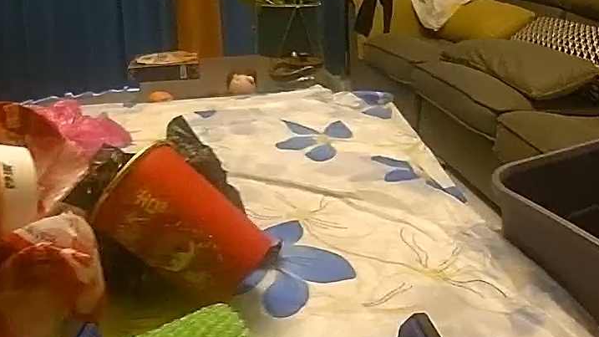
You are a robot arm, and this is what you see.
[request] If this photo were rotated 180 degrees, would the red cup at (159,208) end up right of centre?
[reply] Yes
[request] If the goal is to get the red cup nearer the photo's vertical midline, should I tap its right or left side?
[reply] Left
